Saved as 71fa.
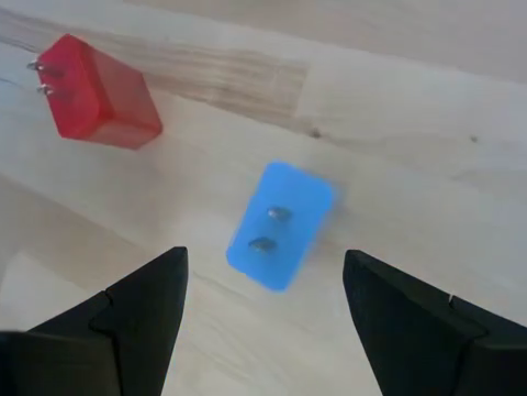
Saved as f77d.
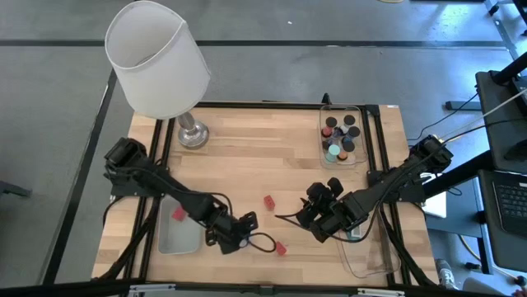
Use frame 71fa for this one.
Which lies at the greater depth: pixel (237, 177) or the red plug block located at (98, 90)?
pixel (237, 177)
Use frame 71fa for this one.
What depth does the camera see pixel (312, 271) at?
roughly 186 millimetres
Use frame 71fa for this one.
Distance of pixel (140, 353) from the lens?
roughly 66 millimetres
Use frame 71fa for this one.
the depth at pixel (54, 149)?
roughly 238 millimetres
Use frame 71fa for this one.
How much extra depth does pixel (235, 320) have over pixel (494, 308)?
roughly 35 millimetres
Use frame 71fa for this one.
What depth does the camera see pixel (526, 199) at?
roughly 161 millimetres
